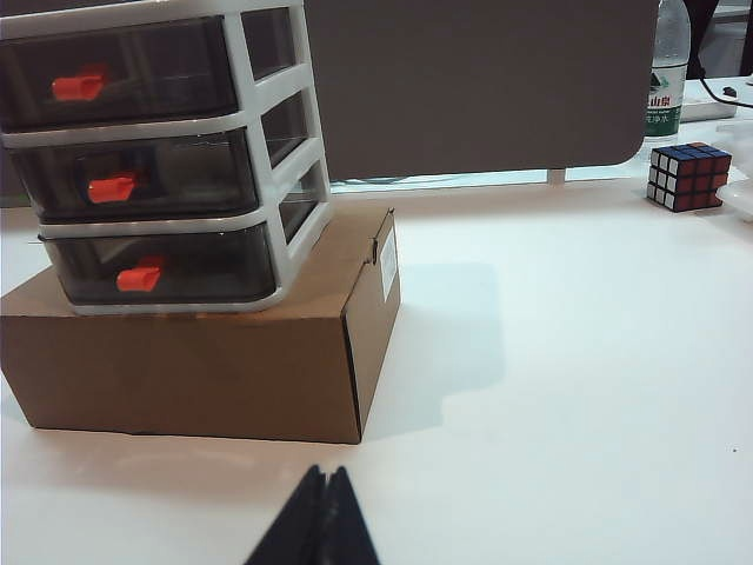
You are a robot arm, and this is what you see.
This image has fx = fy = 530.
How far forward, along the gripper's axis, is the brown cardboard box @ (200, 353) from the tips of the jaws (cm)? Just the number.
18.3
Where does the brown cardboard box @ (200, 353) sit laterally compared with the fingertips (cm)? Just the number. Positive means right.
-10.3
